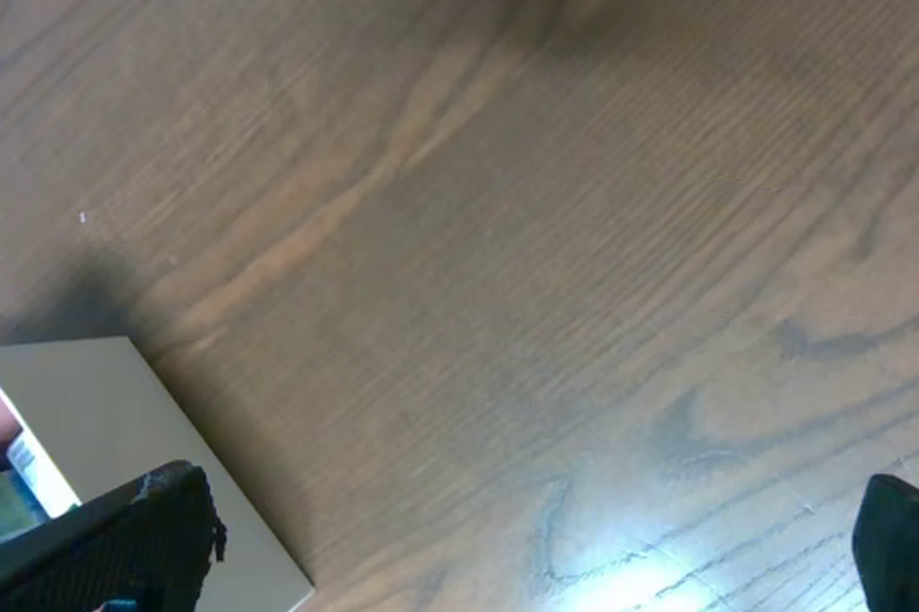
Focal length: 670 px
Gripper needs to go left or right to reach the box seen at (66, 394)?
Aligning the TCP with the box seen at (66, 394) requires a shift to the left.
Tool tip moves 40 centimeters along its heading. Still short of the box seen at (66, 394) afterwards? Yes or no?
no
